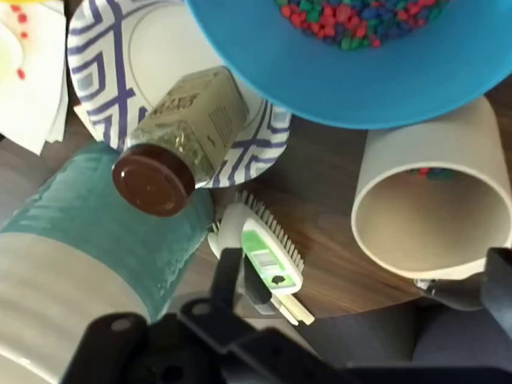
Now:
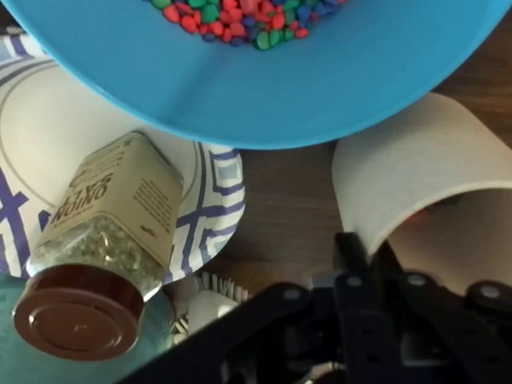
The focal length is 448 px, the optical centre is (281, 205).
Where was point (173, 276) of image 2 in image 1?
[220, 183]
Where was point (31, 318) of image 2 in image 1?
[123, 172]
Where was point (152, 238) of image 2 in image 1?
[212, 146]
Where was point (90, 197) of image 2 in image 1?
[179, 105]
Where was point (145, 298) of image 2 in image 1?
[196, 186]
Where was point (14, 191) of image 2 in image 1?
[128, 86]
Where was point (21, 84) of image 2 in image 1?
[155, 11]
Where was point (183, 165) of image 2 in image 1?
[251, 103]
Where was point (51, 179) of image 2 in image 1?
[155, 85]
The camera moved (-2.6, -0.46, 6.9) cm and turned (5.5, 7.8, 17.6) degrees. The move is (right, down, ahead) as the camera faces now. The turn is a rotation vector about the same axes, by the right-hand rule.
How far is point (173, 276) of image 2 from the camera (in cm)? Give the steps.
Match in image 1: (220, 183)
Lens distortion: small
Corrected for the turn = (220, 183) rotated by (-5.5, -7.8, -17.6) degrees = (160, 255)
Parallax in y = 255 - 276 = -21 px
Pixels from centre = 255 - 205 = 50 px
Depth = (focal length * move down - pixels from centre * move ahead) / parallax = (448 * (-0.46) - 50 * 6.9) / (-21) = (-206.08 - 345) / (-21) = -551.08 / (-21) = 26.2 cm
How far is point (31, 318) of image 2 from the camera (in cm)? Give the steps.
Match in image 1: (123, 172)
Lens distortion: small
Corrected for the turn = (123, 172) rotated by (-5.5, -7.8, -17.6) degrees = (55, 276)
Parallax in y = 276 - 318 = -42 px
Pixels from centre = 276 - 205 = 71 px
Depth = (focal length * move down - pixels from centre * move ahead) / parallax = (448 * (-0.46) - 71 * 6.9) / (-42) = (-206.08 - 489.9) / (-42) = -695.98 / (-42) = 16.6 cm
